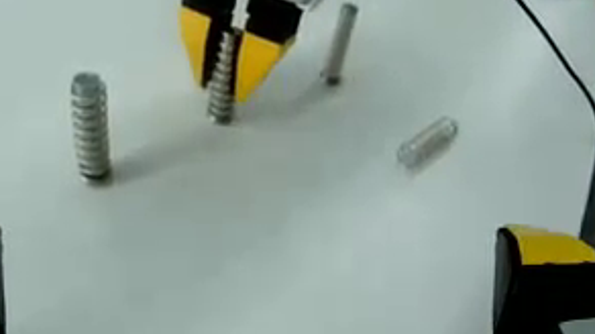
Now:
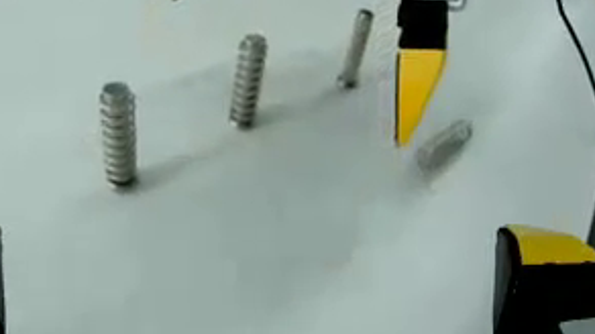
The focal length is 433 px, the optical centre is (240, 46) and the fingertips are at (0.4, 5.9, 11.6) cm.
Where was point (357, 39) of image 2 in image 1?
[340, 34]
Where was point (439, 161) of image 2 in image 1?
[423, 158]
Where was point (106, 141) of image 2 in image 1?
[78, 133]
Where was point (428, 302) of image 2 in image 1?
[416, 301]
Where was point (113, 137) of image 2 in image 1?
[84, 129]
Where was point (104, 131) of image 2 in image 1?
[75, 122]
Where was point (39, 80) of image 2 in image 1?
[19, 73]
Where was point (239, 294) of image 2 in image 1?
[218, 291]
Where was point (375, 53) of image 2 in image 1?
[360, 49]
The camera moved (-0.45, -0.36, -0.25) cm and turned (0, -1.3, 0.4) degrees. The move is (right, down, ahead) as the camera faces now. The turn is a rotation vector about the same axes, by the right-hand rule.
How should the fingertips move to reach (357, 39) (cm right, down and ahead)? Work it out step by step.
Match in image 1: (340, 34)
Lens distortion: small
Corrected for the turn = (340, 34) rotated by (0, 1.3, -0.4) degrees = (350, 33)
Disparity in x = 350 - 357 = -7 px, too small to triangulate
Depth by eye ≈ 28.9 cm
Right of the camera ≈ 8.0 cm
Down from the camera ≈ -0.5 cm
Offset = (right, down, depth) - fingertips = (8.0, -0.5, 28.9) - (0.4, 5.9, 11.6) = (7.6, -6.4, 17.3) cm
Between the fingers? no
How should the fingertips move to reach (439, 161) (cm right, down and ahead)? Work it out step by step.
Match in image 1: (423, 158)
Lens distortion: too large to triangulate
Depth by eye ≈ 23.9 cm
Right of the camera ≈ 12.2 cm
Down from the camera ≈ 7.0 cm
Offset = (right, down, depth) - fingertips = (12.2, 7.0, 23.9) - (0.4, 5.9, 11.6) = (11.8, 1.1, 12.3) cm
Between the fingers? no
